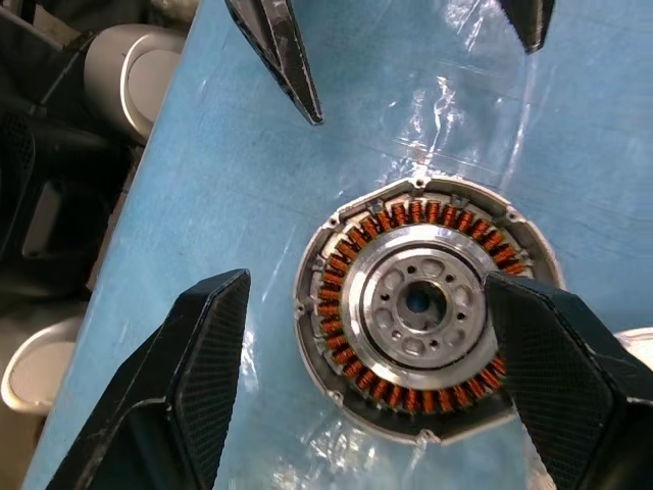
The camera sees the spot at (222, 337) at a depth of 8.0cm.
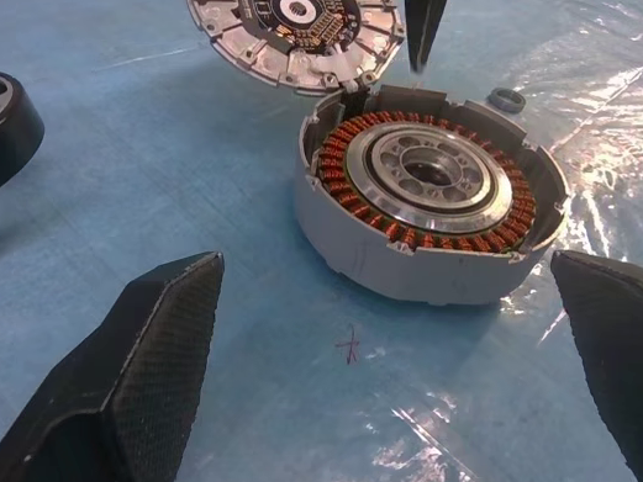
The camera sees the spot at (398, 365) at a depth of 14.9cm.
